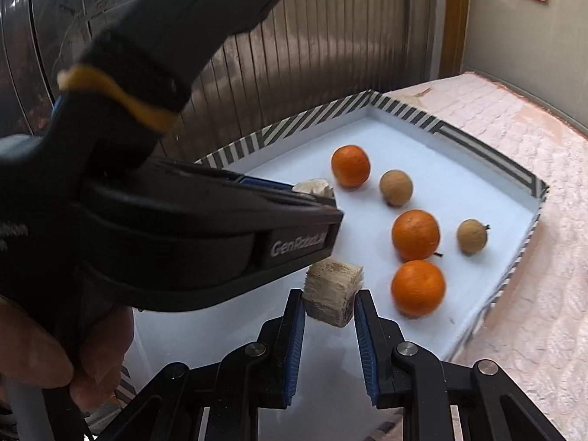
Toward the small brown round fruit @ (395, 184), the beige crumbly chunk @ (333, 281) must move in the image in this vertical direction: up.
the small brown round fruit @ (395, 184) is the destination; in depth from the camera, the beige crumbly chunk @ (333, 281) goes farther
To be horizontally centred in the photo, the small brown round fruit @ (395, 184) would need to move left.
